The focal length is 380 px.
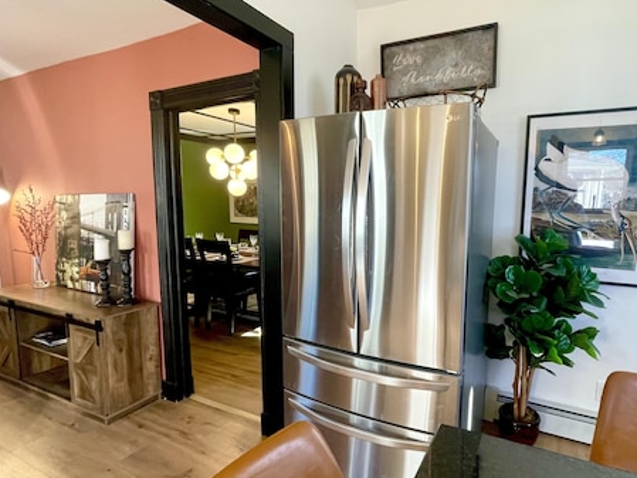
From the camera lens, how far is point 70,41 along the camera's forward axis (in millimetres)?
2821

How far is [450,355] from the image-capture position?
150 centimetres

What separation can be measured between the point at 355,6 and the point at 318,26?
0.51m

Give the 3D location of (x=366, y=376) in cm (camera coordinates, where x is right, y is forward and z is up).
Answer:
(22, 166, -61)

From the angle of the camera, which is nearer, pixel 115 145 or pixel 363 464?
pixel 363 464

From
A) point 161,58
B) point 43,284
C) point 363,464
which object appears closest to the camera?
point 363,464

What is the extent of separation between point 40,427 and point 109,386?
469mm

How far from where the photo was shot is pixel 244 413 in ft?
8.55

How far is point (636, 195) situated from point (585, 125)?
447 millimetres

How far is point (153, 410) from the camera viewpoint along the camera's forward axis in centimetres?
272

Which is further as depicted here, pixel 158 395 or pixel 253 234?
pixel 253 234

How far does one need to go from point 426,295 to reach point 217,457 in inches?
60.5

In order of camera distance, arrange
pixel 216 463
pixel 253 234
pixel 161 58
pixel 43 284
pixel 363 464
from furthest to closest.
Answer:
pixel 253 234, pixel 43 284, pixel 161 58, pixel 216 463, pixel 363 464

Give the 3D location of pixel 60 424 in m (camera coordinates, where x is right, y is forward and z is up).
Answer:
(-1.59, 2.60, -1.17)

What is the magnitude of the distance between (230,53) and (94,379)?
2.19 metres

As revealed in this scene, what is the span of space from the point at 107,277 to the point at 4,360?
1.20 metres

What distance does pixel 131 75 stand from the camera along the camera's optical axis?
2.81 m

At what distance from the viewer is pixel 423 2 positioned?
2.30m

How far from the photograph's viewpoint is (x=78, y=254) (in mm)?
3194

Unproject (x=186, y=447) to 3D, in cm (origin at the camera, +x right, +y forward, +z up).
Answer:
(-73, 228, -120)

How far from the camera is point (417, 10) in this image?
2.33m

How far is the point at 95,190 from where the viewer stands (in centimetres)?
310

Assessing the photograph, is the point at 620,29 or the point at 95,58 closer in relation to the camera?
the point at 620,29
